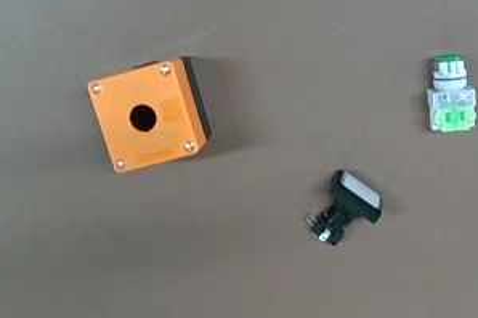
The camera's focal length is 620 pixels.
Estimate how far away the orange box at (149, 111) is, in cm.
49.2
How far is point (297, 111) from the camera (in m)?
0.558
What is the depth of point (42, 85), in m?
0.555
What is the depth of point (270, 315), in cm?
59.4
